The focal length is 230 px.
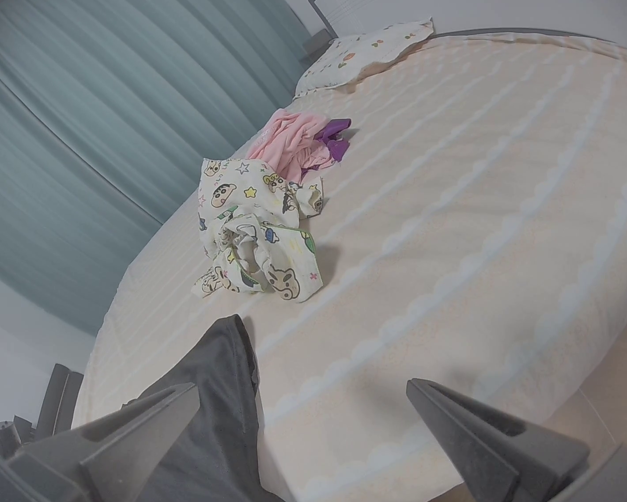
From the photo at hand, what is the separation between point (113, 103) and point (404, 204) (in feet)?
5.939

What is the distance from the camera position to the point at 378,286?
0.691 feet

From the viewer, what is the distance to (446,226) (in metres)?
0.207

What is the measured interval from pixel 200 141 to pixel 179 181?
0.318m

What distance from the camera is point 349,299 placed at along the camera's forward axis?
0.219 meters

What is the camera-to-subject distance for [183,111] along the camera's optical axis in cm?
123.8

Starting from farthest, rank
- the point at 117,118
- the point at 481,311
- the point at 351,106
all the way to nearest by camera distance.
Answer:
1. the point at 117,118
2. the point at 351,106
3. the point at 481,311

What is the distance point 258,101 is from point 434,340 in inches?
67.50

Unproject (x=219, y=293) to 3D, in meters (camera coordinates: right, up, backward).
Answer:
(-0.158, -0.070, -0.362)

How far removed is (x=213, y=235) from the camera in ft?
1.232

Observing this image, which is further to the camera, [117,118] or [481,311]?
[117,118]

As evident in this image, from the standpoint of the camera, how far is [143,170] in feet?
4.300

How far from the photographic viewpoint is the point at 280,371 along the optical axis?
20.7 cm

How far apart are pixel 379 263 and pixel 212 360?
228 mm

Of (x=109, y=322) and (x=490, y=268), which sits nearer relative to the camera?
(x=490, y=268)

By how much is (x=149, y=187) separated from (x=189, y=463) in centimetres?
174.8

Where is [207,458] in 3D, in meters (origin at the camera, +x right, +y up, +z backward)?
(-0.100, -0.198, -0.154)

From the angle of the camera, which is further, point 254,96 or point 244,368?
point 254,96

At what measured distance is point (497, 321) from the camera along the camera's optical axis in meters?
0.134

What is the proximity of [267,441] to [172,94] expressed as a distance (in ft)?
5.794

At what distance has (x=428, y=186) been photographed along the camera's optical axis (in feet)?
0.828

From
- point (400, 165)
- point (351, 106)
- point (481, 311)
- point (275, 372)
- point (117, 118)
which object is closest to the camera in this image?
point (481, 311)

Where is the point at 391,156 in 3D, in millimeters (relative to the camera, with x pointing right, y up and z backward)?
(119, 143, -329)
